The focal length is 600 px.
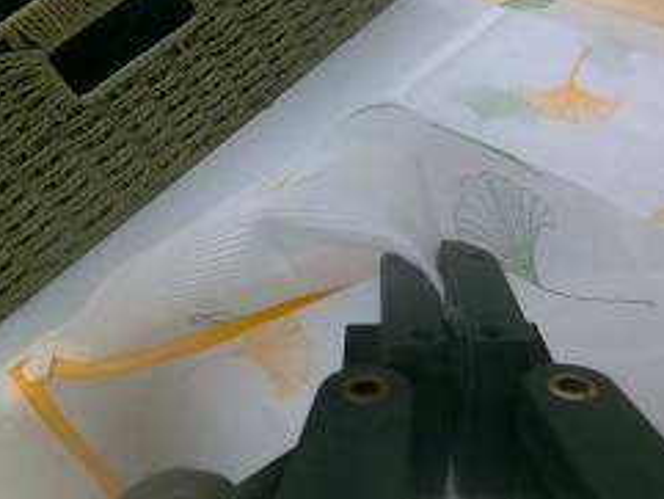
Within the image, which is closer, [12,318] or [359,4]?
[12,318]

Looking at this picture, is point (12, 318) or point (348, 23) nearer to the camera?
point (12, 318)

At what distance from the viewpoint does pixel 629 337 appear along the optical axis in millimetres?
242

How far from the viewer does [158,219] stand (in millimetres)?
357

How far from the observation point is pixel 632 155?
294 millimetres

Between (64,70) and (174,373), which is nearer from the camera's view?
(174,373)

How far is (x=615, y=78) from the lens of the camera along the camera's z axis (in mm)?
326

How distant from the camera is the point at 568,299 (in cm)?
25.9

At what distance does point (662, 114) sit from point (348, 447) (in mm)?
312

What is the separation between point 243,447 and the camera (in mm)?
259

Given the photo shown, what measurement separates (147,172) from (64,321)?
0.307 feet

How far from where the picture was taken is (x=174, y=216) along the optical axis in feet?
1.164

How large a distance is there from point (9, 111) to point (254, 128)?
0.135 meters

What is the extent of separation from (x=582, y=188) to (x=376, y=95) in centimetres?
14.2

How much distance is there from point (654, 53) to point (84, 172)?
32.5 centimetres

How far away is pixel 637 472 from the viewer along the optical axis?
0.179ft

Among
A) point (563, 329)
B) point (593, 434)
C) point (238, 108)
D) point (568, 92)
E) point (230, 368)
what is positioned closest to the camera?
point (593, 434)

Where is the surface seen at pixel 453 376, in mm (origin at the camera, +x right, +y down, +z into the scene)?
(17, 18, 82)

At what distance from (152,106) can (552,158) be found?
0.719ft

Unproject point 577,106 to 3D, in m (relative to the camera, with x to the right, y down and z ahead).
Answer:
(0.136, -0.080, 0.322)

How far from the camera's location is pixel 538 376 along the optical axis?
0.237ft

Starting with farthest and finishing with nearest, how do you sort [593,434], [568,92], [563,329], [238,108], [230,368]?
[238,108]
[568,92]
[230,368]
[563,329]
[593,434]

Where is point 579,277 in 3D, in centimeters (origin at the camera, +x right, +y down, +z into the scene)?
(11.3, 1.3, 26.3)
